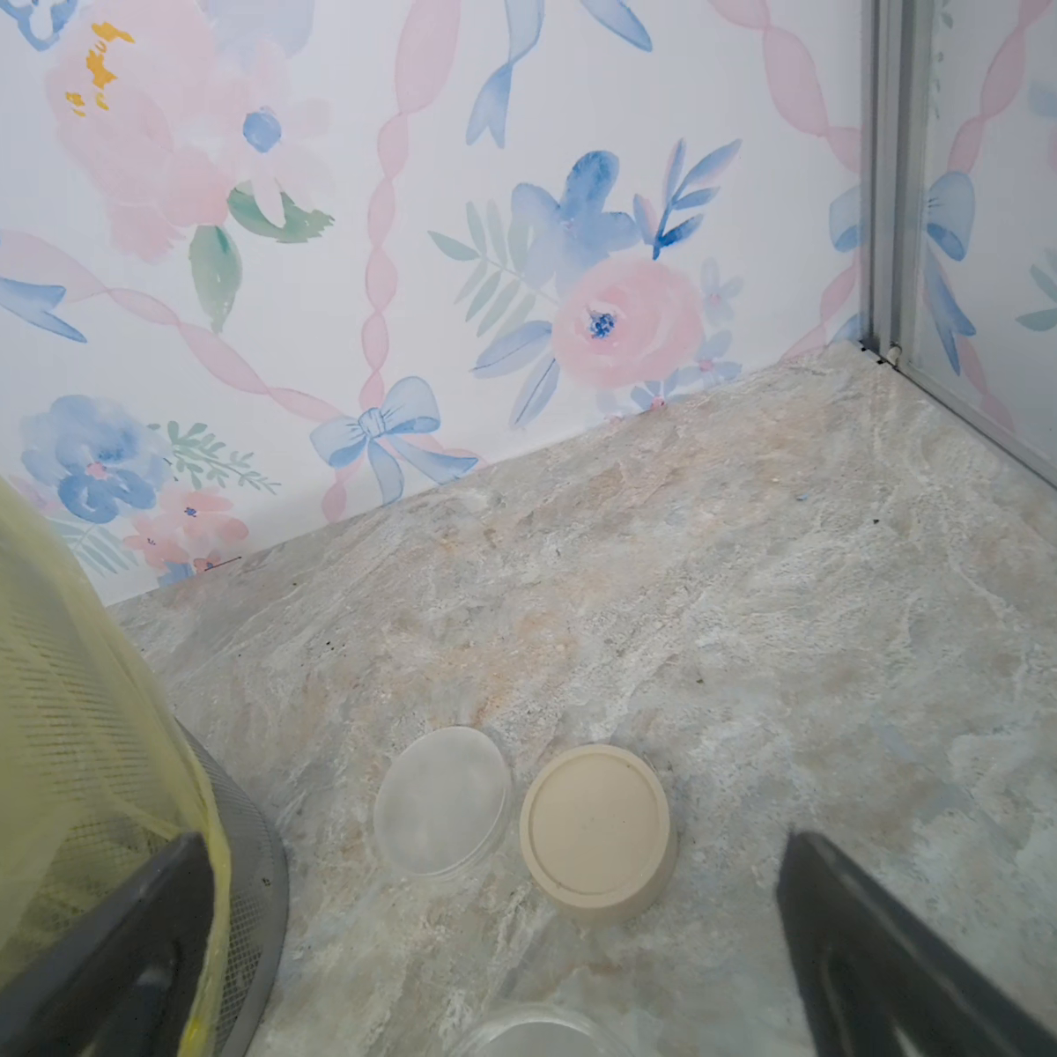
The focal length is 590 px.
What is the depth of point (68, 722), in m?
0.227
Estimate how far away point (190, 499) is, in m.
0.667
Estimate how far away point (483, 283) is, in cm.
55.8
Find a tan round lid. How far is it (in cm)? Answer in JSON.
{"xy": [595, 809], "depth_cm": 31.2}
